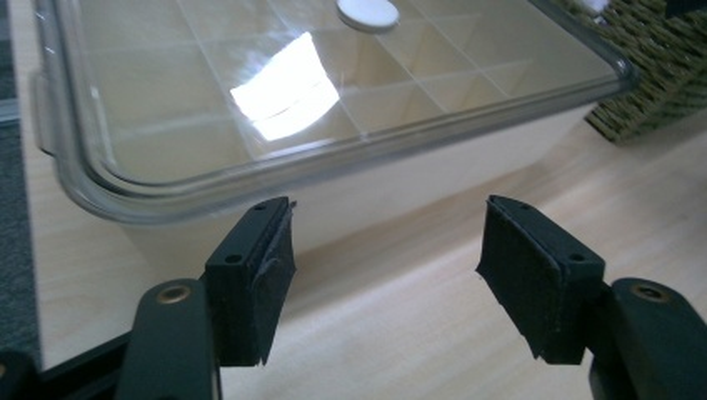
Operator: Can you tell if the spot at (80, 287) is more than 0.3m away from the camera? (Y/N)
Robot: N.
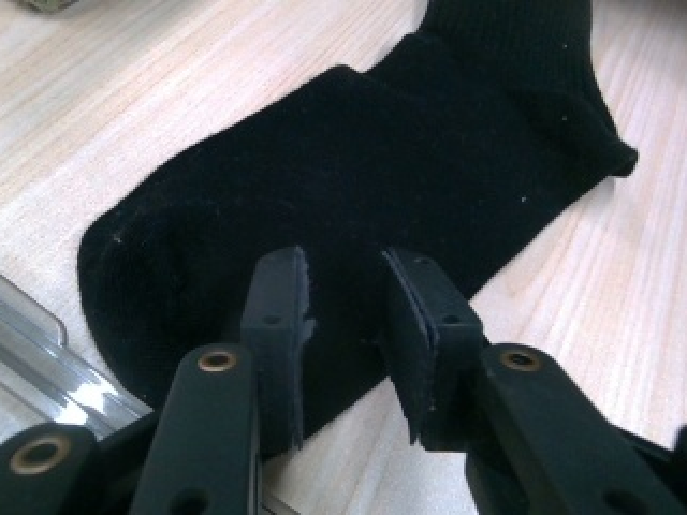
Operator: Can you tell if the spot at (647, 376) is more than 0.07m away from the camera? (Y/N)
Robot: Y.
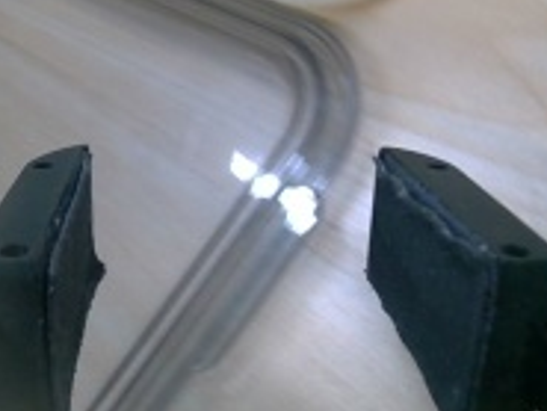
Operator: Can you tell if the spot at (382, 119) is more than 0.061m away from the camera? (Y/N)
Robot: Y.
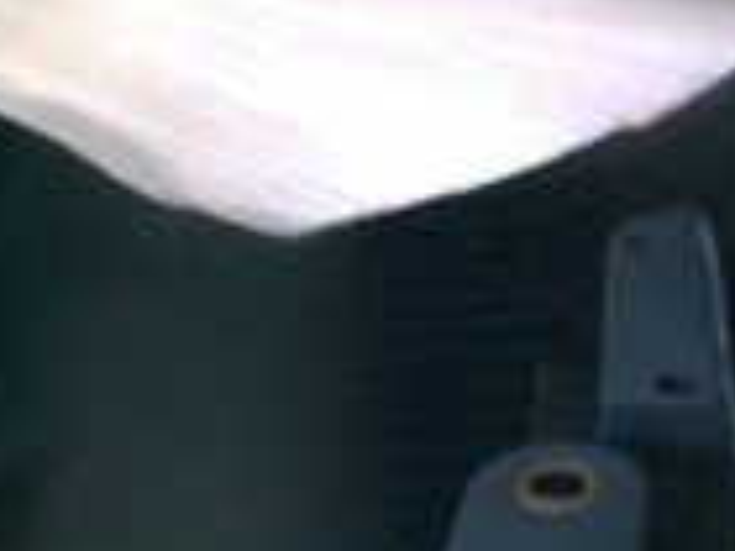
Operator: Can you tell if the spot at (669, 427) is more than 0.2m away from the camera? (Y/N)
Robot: N.
